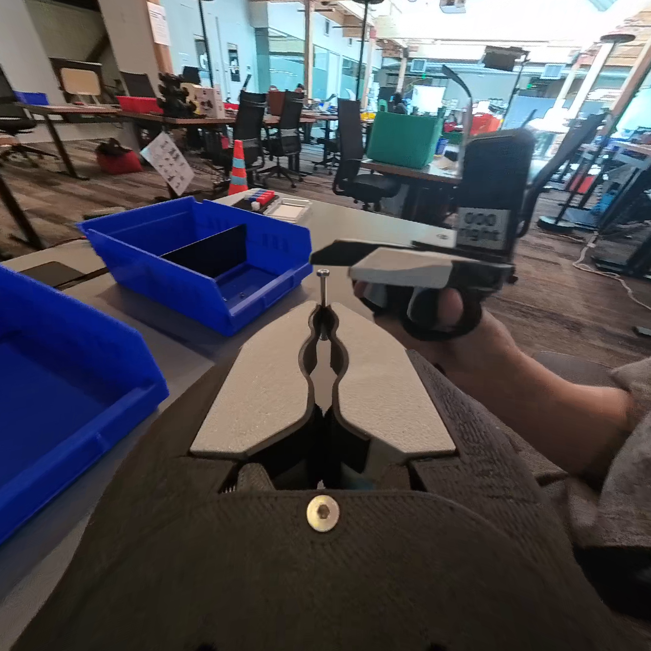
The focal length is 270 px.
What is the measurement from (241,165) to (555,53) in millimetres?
6369

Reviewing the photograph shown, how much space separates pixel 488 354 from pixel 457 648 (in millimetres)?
206

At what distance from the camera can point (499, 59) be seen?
2.030 m

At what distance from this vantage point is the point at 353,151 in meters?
2.268

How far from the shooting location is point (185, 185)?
2653 millimetres

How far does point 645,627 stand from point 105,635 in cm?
28.0

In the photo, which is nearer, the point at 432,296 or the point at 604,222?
the point at 432,296

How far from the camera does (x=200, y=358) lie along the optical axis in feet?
1.167

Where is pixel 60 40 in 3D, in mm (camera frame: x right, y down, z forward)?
(-4696, -5056, 4840)

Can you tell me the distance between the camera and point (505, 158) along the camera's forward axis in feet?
0.612

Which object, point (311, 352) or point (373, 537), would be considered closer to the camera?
point (373, 537)

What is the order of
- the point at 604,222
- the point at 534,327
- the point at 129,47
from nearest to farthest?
the point at 534,327, the point at 604,222, the point at 129,47

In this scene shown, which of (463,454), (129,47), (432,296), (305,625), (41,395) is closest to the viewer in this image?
(305,625)

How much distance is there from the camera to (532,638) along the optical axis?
0.037 m

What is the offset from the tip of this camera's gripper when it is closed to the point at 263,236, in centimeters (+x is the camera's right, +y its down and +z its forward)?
(-11.5, -15.7, 36.6)

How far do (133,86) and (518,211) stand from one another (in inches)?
238.80

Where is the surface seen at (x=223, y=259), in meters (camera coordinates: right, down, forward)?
(-0.186, -0.121, 0.501)

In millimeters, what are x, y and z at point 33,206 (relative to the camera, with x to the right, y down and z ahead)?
(-2774, -1127, 2596)

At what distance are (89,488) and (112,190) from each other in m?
4.039

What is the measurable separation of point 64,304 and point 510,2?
7768mm

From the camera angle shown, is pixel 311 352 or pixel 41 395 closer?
pixel 311 352

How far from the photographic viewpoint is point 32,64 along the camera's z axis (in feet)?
15.108

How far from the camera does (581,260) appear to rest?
99.45 inches

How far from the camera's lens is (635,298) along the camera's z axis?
205.4 centimetres

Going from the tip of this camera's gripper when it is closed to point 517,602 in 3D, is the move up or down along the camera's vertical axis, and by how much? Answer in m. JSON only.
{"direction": "down", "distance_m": 0.050}

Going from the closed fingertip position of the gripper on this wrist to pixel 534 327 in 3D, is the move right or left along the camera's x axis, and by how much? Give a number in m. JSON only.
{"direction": "right", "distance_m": 1.284}

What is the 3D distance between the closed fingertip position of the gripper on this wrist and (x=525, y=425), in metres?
0.218
